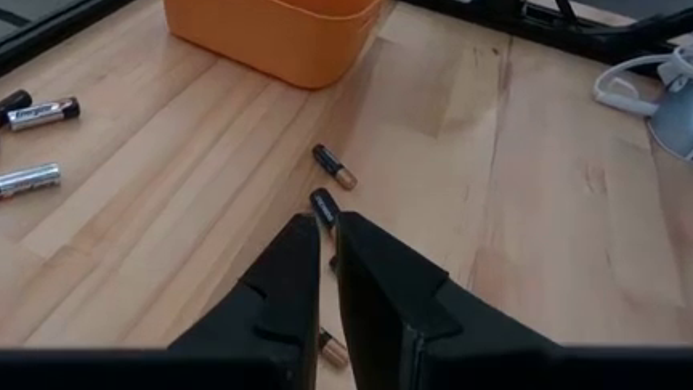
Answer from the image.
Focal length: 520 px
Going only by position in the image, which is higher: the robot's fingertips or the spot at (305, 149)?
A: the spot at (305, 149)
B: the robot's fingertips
A: the spot at (305, 149)
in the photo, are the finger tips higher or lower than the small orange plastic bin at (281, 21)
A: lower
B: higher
A: lower
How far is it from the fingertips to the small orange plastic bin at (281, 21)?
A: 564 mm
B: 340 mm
B: 340 mm
